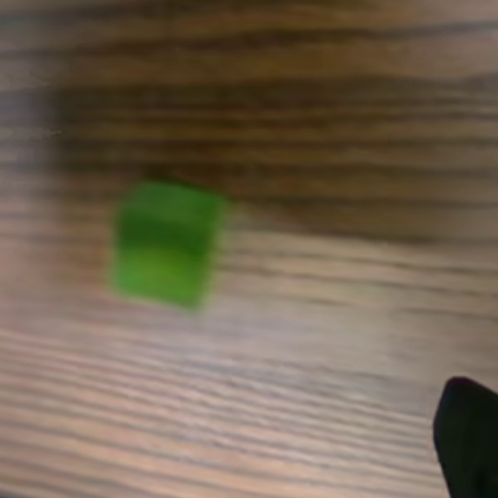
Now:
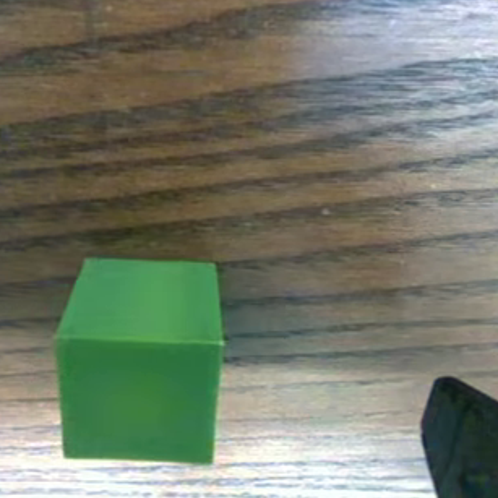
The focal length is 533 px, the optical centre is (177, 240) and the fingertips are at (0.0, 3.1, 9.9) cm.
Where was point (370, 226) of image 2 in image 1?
[331, 184]
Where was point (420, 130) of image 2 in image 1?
[371, 120]
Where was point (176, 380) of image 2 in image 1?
[181, 246]
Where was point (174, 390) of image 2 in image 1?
[179, 251]
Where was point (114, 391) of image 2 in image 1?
[145, 250]
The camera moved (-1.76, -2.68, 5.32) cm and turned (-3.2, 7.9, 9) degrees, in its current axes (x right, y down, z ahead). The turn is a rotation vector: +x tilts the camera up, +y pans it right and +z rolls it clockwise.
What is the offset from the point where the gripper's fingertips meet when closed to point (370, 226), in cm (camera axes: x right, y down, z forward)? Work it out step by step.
Same point in image 1: (331, 184)
Lens distortion: small
Corrected for the turn = (331, 184) rotated by (3.2, -7.9, -9) degrees = (243, 138)
Parallax in x = 243 − 370 = -127 px
Pixels from centre = 243 − 177 = 66 px
Depth = (focal length × move right − pixels from centre × move ahead) / parallax = (533 × (-1.76) − 66 × 5.32) / (-127) = (-938.08 − 351.12) / (-127) = -1289.2 / (-127) = 10.2 cm
Right of the camera = (x − centre x) × depth / focal length = (370 − 177) × 10.2 / 533 = 3.7 cm
Down from the camera = (y − centre y) × depth / focal length = (226 − 240) × 10.2 / 533 = -0.3 cm
From the fingertips = (right, down, depth) − fingertips = (3.7, -0.3, 10.2) − (0.0, 3.1, 9.9) = (3.7, -3.4, 0.3) cm
If I closed now, would that point be between the fingertips? no
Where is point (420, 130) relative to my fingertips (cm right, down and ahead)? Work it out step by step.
Same point in image 1: (371, 120)
Lens distortion: small
Corrected for the turn = (371, 120) rotated by (3.2, -7.9, -9) degrees = (271, 71)
Parallax in x = 271 − 420 = -149 px
Pixels from centre = 271 − 177 = 94 px
Depth = (focal length × move right − pixels from centre × move ahead) / parallax = (533 × (-1.76) − 94 × 5.32) / (-149) = (-938.08 − 500.08) / (-149) = -1438.16 / (-149) = 9.7 cm
Right of the camera = (x − centre x) × depth / focal length = (420 − 177) × 9.7 / 533 = 4.4 cm
Down from the camera = (y − centre y) × depth / focal length = (130 − 240) × 9.7 / 533 = -2.0 cm
From the fingertips = (right, down, depth) − fingertips = (4.4, -2.0, 9.7) − (0.0, 3.1, 9.9) = (4.4, -5.1, -0.2) cm
If I closed now, would that point be between the fingertips? no
